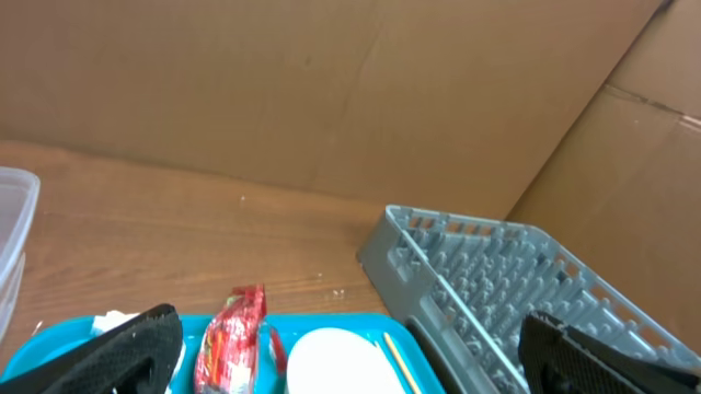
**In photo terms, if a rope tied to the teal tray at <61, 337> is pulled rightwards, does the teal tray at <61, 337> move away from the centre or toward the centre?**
toward the centre

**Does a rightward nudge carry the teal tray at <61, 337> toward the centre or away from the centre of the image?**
toward the centre

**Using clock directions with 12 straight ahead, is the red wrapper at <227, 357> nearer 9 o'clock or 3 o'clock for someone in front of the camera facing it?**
3 o'clock

